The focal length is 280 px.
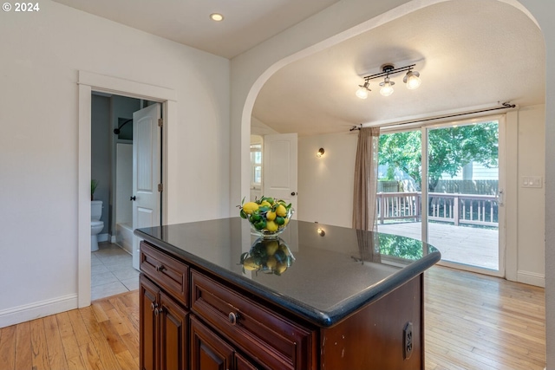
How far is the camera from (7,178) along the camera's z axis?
2.14m

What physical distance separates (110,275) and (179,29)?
2.80 metres

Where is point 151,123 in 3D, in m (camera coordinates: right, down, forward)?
(-1.43, -0.70, 3.16)

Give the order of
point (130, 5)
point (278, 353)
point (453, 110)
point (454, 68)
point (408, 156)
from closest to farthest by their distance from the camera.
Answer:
point (278, 353), point (130, 5), point (454, 68), point (453, 110), point (408, 156)

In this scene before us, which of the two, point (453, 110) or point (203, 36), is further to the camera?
point (453, 110)

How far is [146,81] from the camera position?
280 centimetres

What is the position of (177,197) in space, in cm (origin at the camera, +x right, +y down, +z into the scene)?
(-109, 13, 303)

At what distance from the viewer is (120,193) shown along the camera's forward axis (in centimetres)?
484

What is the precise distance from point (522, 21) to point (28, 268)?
441 cm

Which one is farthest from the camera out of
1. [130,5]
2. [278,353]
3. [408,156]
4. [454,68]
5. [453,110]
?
[408,156]

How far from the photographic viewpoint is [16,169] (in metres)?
2.18

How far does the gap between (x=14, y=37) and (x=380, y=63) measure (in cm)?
325

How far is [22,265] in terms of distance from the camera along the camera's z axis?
222 cm

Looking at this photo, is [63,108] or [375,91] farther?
[375,91]

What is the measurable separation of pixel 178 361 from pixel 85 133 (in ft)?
7.20

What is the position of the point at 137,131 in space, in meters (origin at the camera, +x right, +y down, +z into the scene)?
(-1.78, -0.68, 3.54)

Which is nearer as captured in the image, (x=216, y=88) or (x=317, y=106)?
(x=216, y=88)

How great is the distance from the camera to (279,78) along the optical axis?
371 centimetres

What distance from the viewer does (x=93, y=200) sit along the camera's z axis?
4.71 meters

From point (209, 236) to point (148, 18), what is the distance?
227 centimetres

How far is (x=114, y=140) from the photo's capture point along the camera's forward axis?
485cm

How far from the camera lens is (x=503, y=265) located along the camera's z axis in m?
3.30

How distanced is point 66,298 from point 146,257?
5.36 feet
